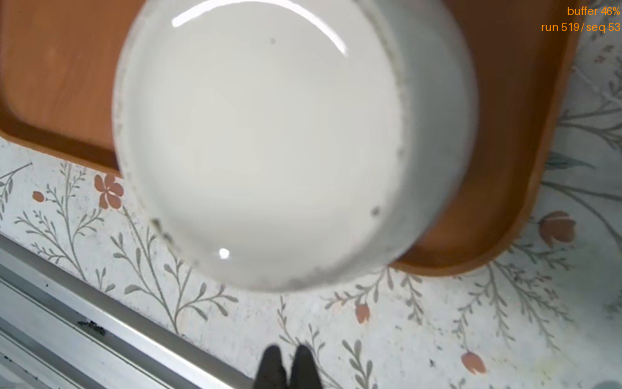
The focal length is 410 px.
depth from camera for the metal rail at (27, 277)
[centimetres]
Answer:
23.5 centimeters
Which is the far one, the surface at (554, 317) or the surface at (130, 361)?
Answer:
the surface at (130, 361)
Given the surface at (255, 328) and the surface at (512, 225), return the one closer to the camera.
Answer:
the surface at (512, 225)
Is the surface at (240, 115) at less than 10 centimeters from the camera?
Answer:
yes
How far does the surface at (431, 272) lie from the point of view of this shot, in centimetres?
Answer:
15.3 centimeters
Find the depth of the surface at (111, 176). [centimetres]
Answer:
20.5 centimeters
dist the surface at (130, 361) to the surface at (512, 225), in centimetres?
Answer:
19.4 centimeters
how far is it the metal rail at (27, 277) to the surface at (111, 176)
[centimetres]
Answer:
8.5 centimeters
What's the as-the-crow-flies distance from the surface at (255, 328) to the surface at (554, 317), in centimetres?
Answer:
12.0 centimeters
